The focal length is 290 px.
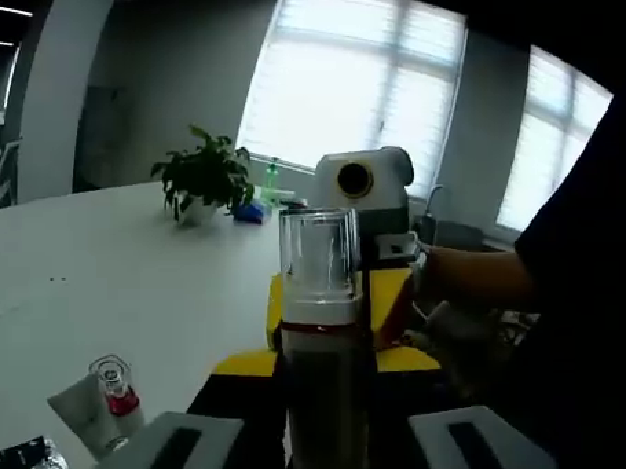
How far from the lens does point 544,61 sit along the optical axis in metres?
1.70

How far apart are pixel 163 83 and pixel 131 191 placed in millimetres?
1995

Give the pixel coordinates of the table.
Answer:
[83, 281]

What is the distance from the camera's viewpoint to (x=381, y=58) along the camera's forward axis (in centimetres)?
211.0

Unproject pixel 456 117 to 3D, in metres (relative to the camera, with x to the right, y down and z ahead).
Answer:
(1.187, -0.953, 2.063)

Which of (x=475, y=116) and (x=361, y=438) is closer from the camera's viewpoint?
(x=361, y=438)

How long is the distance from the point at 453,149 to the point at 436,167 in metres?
0.21

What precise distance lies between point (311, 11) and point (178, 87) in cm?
152.1

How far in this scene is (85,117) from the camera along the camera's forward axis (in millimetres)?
2711

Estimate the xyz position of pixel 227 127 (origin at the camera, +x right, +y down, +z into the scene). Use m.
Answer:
(-0.800, -0.982, 2.491)

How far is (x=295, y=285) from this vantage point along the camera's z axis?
0.10 meters

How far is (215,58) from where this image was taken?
7.688 ft

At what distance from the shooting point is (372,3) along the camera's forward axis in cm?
196.9

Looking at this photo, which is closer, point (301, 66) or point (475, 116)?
point (475, 116)

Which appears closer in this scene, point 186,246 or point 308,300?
point 308,300

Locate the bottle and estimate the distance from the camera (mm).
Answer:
(321, 336), 94 mm

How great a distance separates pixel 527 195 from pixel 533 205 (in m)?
0.11

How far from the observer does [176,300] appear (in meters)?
0.60

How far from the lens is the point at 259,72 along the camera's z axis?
7.723 feet
